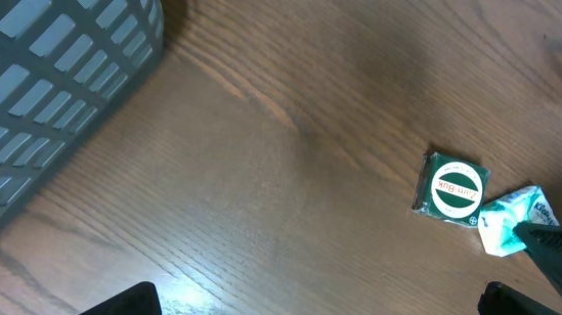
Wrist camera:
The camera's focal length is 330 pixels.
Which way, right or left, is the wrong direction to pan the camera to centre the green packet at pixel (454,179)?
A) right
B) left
B
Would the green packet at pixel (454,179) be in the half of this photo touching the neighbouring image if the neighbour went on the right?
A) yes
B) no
A
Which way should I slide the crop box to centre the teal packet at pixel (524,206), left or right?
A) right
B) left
A
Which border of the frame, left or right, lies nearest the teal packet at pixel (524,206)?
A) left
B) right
B
